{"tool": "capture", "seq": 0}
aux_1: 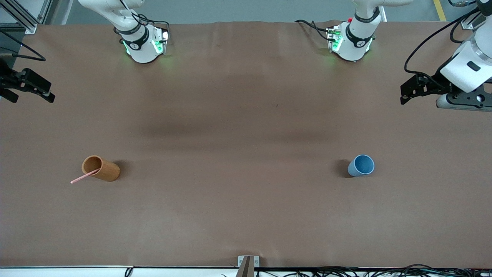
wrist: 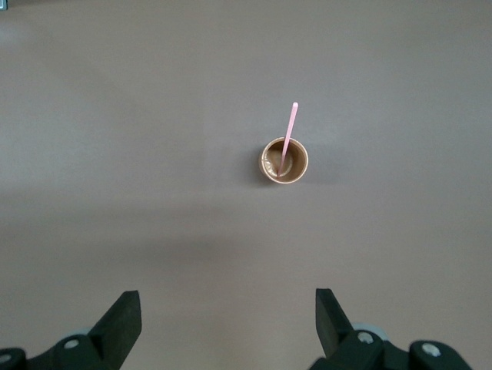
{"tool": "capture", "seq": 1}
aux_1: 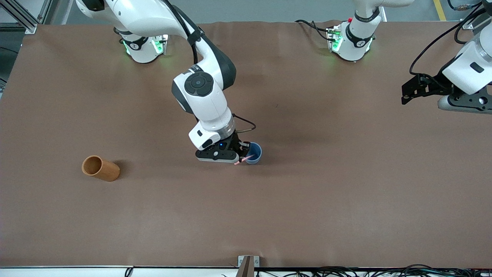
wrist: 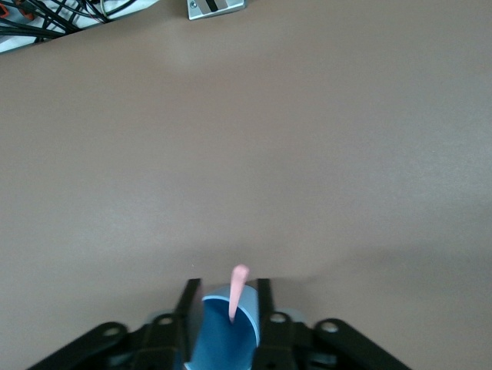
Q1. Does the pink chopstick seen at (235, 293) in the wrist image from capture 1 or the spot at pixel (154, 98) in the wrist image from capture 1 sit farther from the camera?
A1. the spot at pixel (154, 98) in the wrist image from capture 1

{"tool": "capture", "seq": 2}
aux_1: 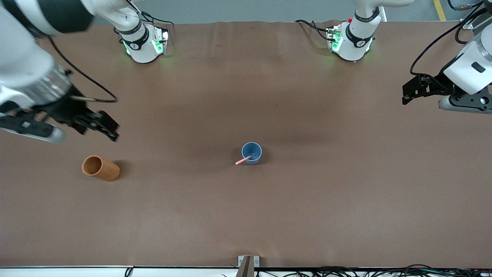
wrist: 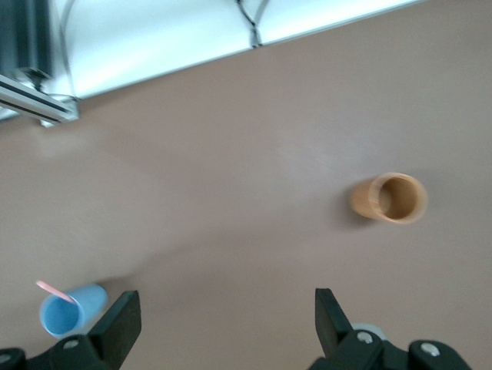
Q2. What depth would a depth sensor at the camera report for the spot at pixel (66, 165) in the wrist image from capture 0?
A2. It's about 648 mm away.

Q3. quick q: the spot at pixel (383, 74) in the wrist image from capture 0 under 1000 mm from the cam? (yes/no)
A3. Yes

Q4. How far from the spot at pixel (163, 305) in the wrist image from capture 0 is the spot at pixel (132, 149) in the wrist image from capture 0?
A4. approx 354 mm

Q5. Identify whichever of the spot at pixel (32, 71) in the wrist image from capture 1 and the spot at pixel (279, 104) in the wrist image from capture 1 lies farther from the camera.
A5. The spot at pixel (32, 71) in the wrist image from capture 1, it's more distant.

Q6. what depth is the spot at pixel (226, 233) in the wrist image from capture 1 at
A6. Somewhere near 385 mm.

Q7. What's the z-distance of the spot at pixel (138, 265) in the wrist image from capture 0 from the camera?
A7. I'd say 663 mm.

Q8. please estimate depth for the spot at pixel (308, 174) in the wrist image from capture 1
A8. Roughly 369 mm.

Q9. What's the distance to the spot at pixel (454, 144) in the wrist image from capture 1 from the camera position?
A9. About 334 mm from the camera.

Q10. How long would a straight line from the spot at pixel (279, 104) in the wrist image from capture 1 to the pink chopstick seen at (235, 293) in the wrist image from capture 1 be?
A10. The distance is about 242 mm.

